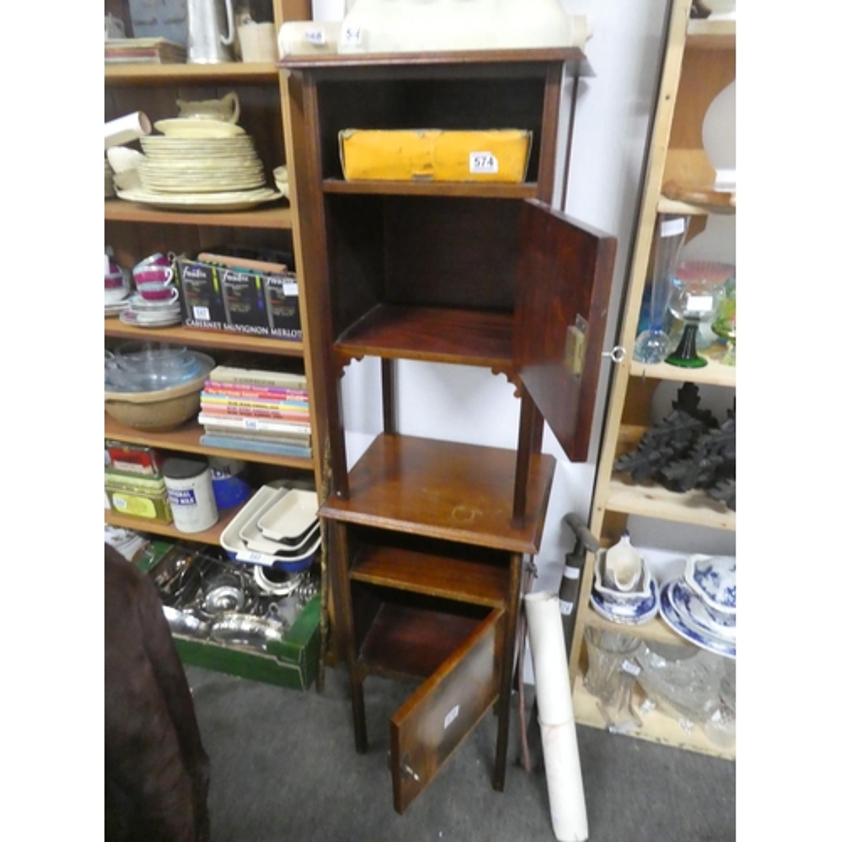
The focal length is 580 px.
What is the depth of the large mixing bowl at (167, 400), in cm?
143.8
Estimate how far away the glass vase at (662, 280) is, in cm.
111.6
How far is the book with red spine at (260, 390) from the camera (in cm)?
140.4
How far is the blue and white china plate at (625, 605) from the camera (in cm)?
134.7
